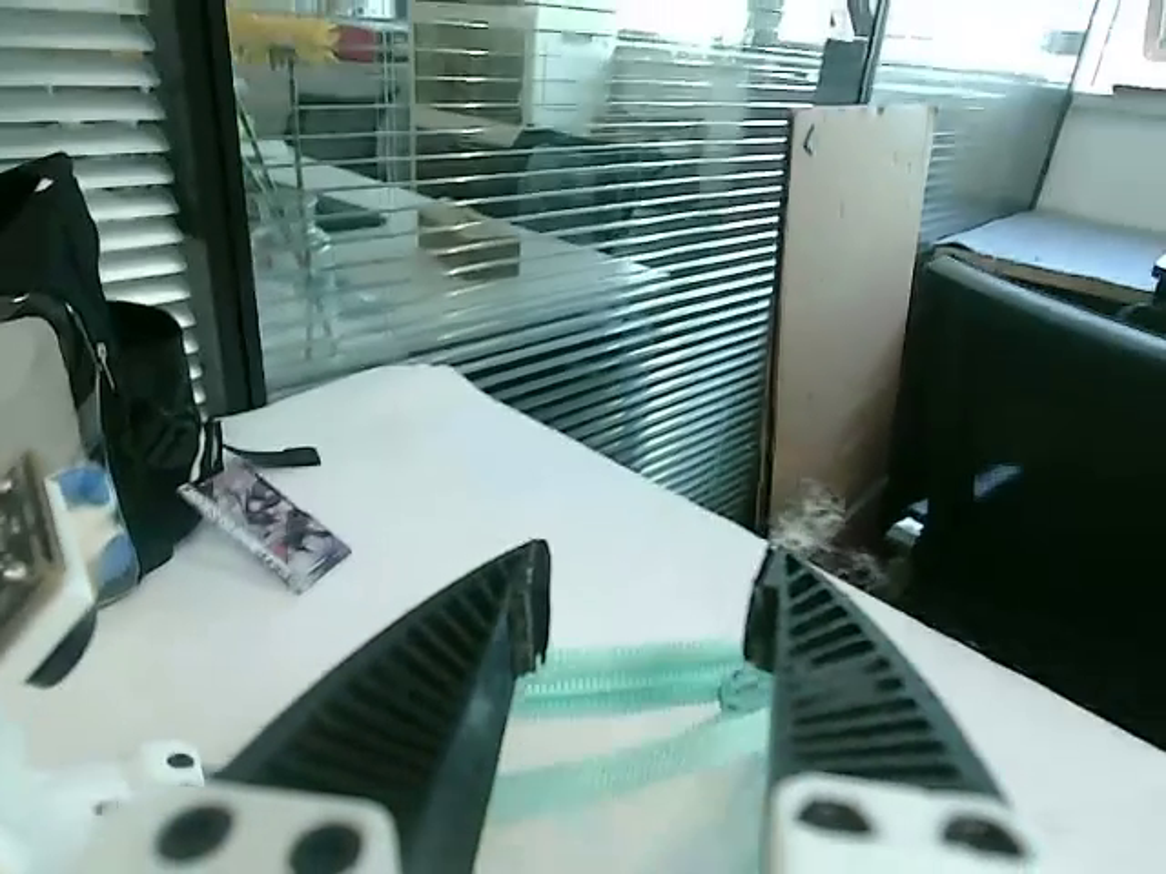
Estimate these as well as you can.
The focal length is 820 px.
direct distance the black bag at x=90, y=417–the tan board at x=846, y=312 (metres) = 1.066
the small printed card major axis length (metres) = 0.095
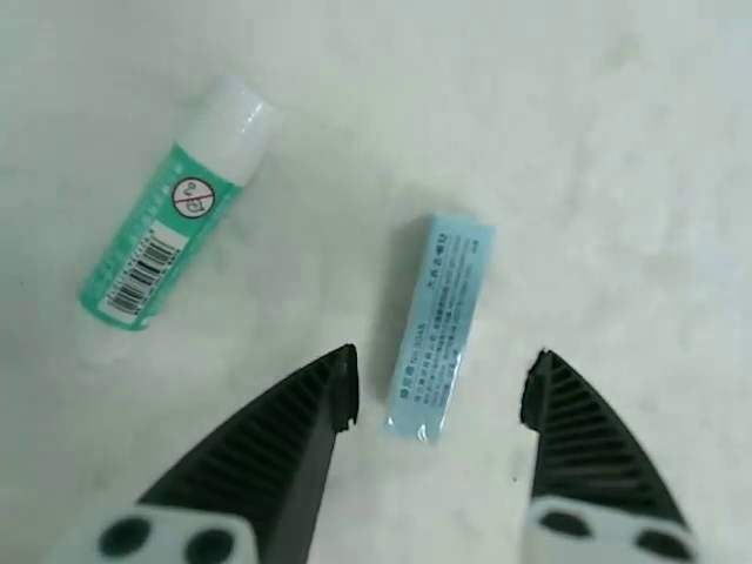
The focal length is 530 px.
direct distance the small blue box at x=441, y=323–the table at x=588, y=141 (metres) = 0.061
the small blue box major axis length (metres) = 0.060
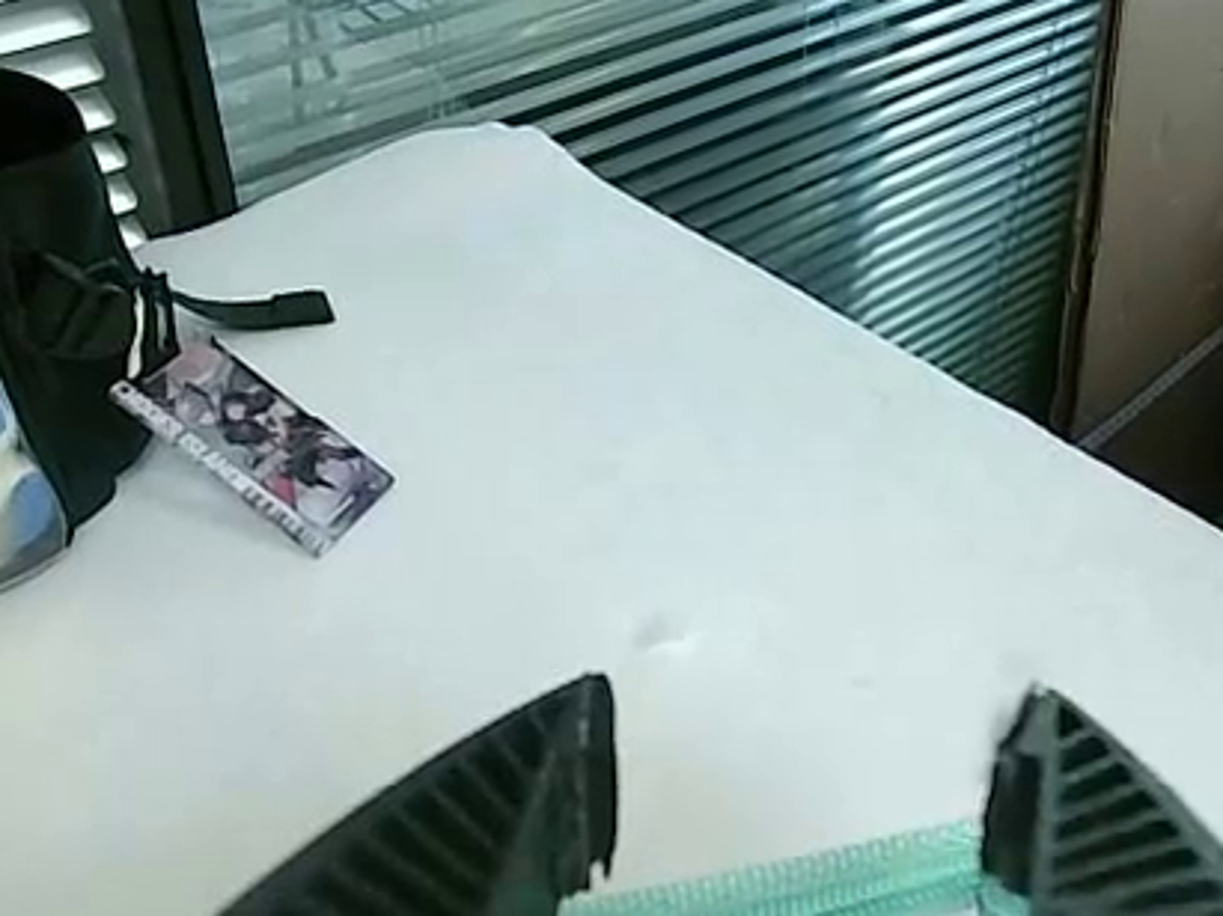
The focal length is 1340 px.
direct distance the card at x=260, y=423–the black bag at x=40, y=233 (metres) = 0.102
the card major axis length (metres) = 0.096
